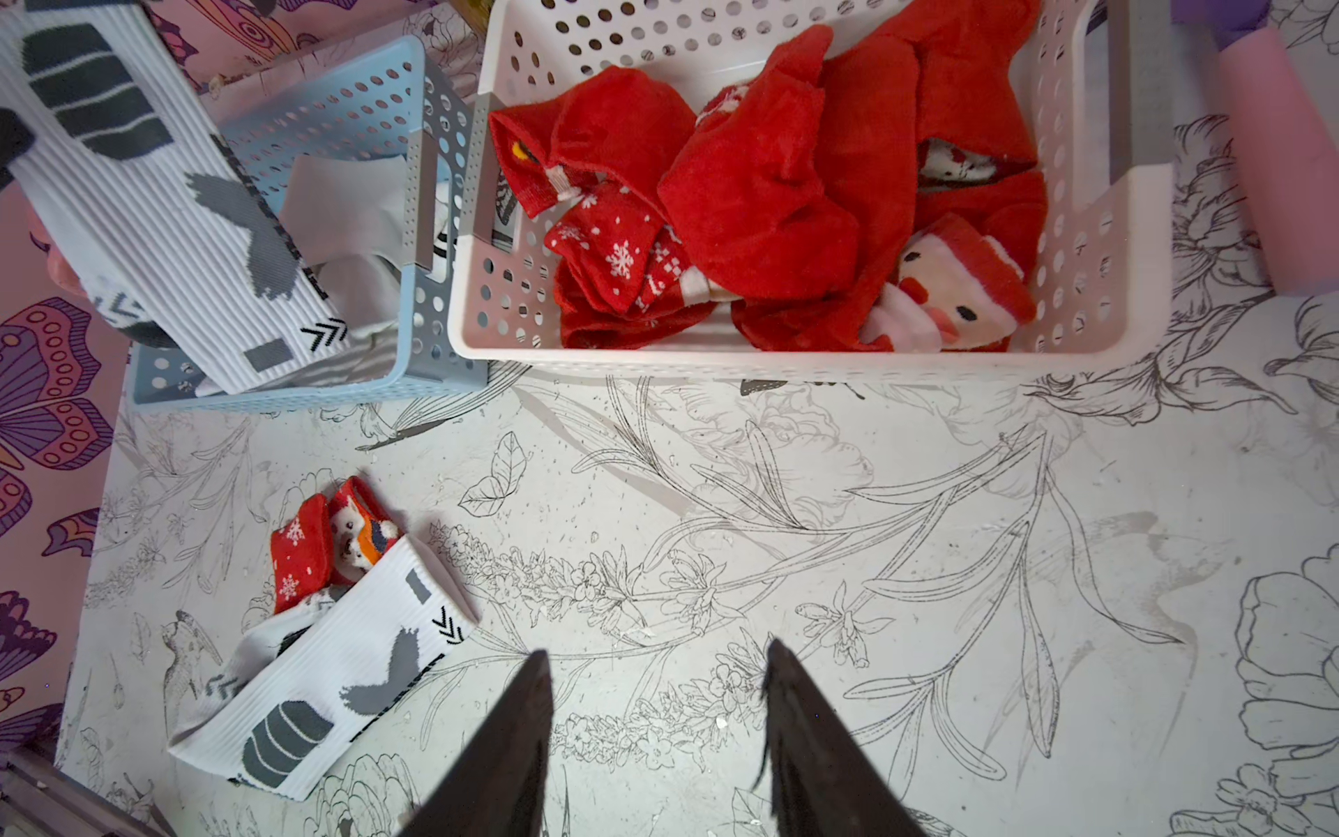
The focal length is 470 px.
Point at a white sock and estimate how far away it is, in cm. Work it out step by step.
Location: (397, 623)
Opposite edges: (230, 777), (451, 579)
Size in pixels = √((451 - 230)² + (777 - 579)²) = 297 px
Physical size ≈ 20.3 cm
Distance = focal length × physical size / size in pixels = 470 × 20.3 / 297 = 32.1 cm
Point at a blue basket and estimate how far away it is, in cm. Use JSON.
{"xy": [328, 117], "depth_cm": 35.7}
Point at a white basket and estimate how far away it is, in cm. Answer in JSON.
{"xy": [699, 44], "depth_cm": 28.9}
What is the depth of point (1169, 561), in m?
0.20
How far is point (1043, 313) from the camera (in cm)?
20.5
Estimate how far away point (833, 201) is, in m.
0.22
